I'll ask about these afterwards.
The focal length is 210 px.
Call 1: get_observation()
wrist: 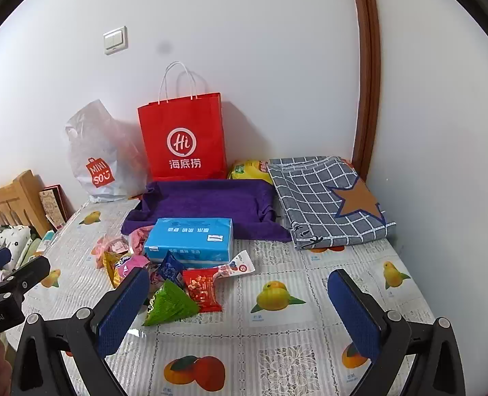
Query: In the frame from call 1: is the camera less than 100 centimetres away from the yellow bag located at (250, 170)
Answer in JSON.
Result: {"value": true}
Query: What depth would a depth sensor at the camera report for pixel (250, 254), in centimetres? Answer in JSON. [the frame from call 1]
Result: {"value_cm": 39.6}
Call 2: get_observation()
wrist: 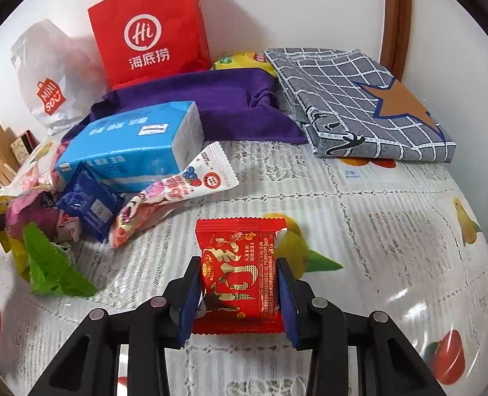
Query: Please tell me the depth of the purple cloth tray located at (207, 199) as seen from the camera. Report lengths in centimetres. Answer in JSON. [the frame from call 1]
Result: {"value_cm": 56.7}
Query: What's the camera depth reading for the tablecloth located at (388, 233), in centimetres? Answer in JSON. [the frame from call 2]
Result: {"value_cm": 14.8}
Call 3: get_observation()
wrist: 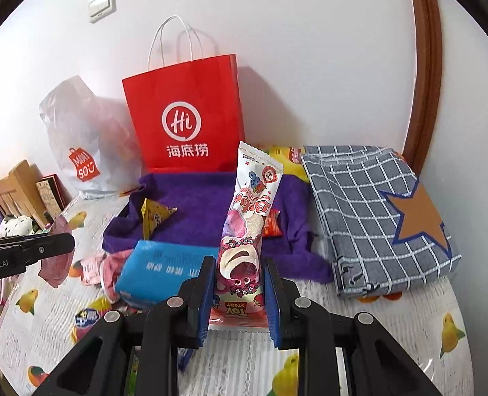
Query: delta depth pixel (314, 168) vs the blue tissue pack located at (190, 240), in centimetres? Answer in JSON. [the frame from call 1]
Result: {"value_cm": 25.7}
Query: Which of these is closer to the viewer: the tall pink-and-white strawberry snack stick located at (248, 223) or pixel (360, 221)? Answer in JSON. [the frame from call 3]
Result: {"value": "tall pink-and-white strawberry snack stick located at (248, 223)"}
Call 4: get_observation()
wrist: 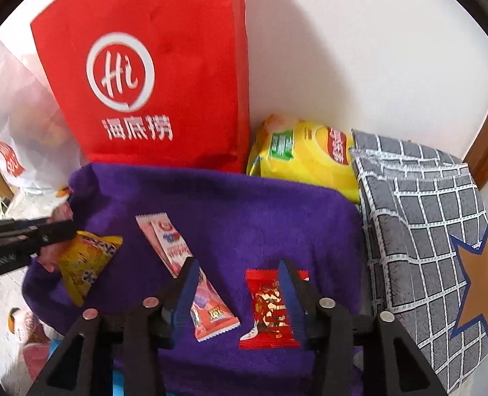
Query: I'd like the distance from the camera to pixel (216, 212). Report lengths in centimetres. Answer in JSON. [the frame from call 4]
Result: {"value_cm": 22.4}
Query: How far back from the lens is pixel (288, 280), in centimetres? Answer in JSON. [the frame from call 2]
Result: {"value_cm": 8.8}
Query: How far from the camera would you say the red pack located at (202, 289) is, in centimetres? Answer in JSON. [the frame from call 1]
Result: {"value_cm": 29.0}
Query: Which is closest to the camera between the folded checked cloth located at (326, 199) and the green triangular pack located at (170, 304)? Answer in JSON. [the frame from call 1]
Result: {"value": "green triangular pack"}
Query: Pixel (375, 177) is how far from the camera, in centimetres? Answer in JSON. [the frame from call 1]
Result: {"value_cm": 62.0}
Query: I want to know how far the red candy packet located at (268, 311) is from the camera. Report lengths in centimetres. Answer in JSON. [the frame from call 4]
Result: {"value_cm": 14.4}
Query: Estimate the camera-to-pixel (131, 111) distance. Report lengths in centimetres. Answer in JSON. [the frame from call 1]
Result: {"value_cm": 58.3}
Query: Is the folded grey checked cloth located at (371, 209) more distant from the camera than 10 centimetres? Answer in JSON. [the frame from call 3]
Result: {"value": true}
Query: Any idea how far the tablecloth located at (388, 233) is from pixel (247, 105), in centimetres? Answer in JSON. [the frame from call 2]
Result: {"value_cm": 23.8}
